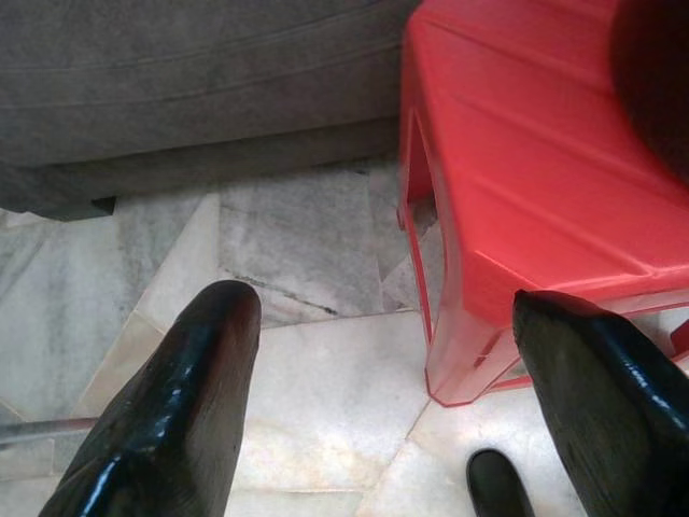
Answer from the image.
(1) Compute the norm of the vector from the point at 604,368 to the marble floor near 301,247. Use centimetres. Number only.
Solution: 71.9
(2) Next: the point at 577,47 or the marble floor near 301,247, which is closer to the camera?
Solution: point at 577,47
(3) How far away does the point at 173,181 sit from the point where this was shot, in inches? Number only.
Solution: 29.4
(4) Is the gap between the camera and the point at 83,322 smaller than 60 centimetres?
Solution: No.
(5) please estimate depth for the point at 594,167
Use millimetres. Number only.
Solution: 241
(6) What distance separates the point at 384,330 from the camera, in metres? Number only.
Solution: 0.693
